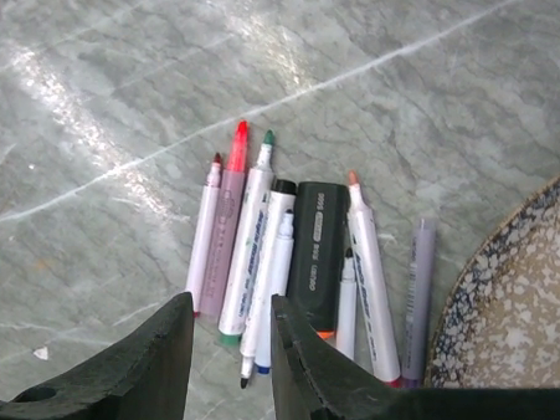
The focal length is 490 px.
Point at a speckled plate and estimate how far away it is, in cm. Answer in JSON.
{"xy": [537, 298], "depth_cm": 22.9}
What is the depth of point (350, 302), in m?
0.245
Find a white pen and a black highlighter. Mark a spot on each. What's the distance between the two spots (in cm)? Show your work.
White pen: pixel (374, 297), depth ~ 24.0 cm
Black highlighter: pixel (324, 201), depth ~ 23.7 cm
Offset in the image plane ~ 5.3 cm
Depth offset = 24.0 - 23.7 = 0.3 cm
Distance = sqrt(offset in the image plane**2 + depth offset**2) = sqrt(5.3**2 + 0.3**2) = 5.3 cm
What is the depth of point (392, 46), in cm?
23.5
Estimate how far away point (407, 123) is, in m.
0.238
